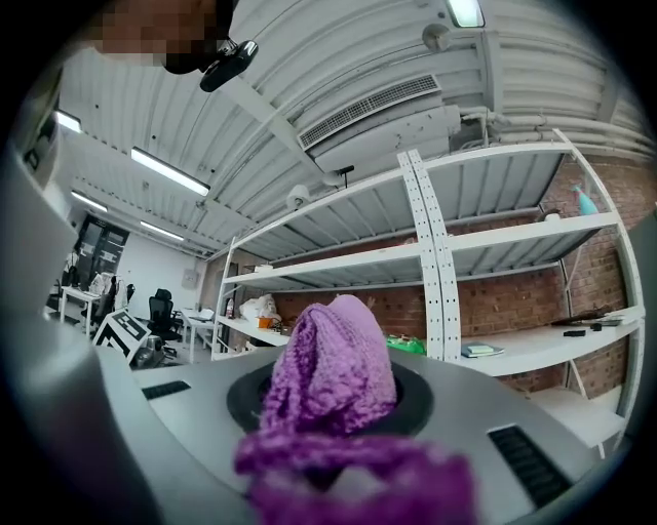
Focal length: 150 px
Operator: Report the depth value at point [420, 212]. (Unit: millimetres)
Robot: 562 mm.
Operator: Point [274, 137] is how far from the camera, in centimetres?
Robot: 135.4 cm.
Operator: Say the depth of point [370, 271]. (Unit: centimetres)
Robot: 91.6 cm.
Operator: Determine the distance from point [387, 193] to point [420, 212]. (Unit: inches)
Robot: 13.8 in.
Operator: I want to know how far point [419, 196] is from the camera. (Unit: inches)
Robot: 22.9 in.
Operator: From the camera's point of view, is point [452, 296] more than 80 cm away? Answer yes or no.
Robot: No.
